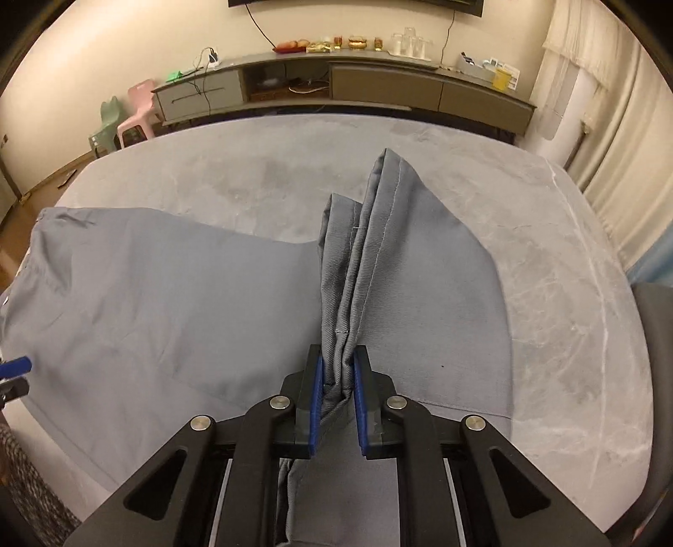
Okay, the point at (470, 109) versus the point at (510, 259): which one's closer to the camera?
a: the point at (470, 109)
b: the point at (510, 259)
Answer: b
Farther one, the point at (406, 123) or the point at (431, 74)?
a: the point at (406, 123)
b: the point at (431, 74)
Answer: b
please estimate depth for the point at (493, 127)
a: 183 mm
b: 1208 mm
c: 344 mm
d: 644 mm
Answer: b
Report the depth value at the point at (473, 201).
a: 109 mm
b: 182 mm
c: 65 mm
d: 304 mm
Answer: d
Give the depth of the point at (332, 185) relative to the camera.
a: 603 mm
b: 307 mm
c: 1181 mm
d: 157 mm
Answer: b
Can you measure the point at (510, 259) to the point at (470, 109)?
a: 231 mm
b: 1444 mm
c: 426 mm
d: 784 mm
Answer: b
